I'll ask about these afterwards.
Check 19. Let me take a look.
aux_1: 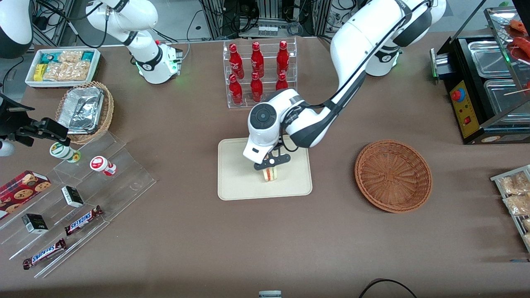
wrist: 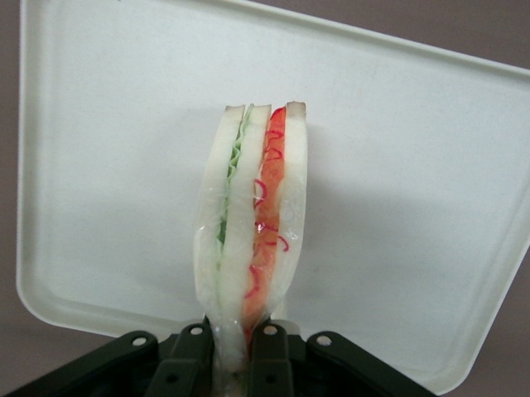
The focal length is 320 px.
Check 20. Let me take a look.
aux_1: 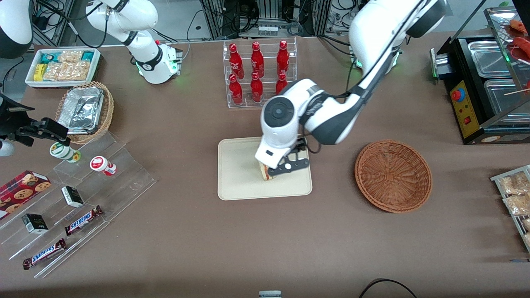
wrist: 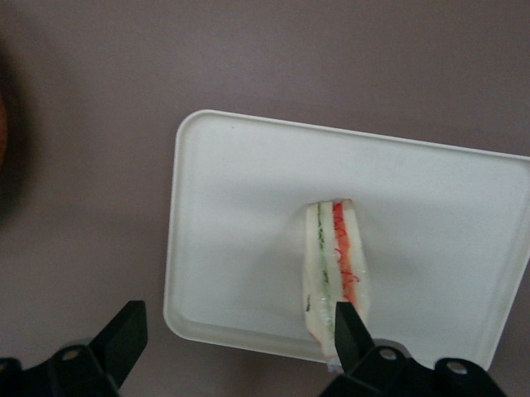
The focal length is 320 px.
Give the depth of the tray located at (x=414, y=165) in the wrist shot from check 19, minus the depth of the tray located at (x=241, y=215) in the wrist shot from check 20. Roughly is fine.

-12 cm

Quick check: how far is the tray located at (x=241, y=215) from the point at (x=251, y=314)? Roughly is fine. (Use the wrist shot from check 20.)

12 cm

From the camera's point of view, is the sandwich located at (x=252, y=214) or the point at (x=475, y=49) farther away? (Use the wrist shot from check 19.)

the point at (x=475, y=49)

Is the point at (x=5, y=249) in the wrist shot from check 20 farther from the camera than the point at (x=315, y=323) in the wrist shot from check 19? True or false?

true

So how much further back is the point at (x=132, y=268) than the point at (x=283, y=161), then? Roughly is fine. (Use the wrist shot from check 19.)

12 cm

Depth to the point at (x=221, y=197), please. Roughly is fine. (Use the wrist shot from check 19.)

13 cm

